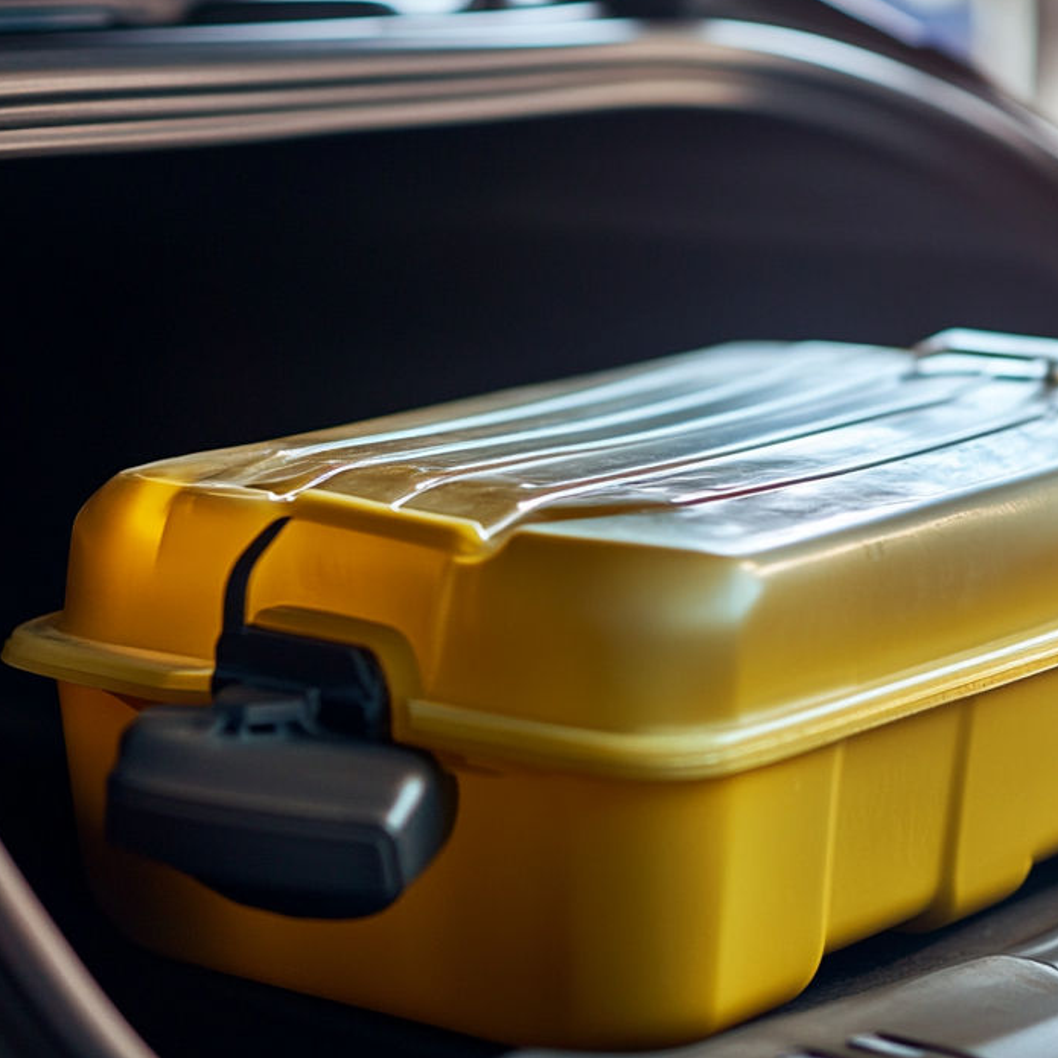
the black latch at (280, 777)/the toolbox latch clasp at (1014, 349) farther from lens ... the toolbox latch clasp
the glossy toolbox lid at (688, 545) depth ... 980 millimetres
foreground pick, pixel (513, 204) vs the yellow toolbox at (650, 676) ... the yellow toolbox at (650, 676)
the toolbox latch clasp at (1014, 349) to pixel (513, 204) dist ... 259 millimetres
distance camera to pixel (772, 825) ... 1000 millimetres
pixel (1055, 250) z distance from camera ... 1396 millimetres
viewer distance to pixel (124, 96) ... 1088 millimetres
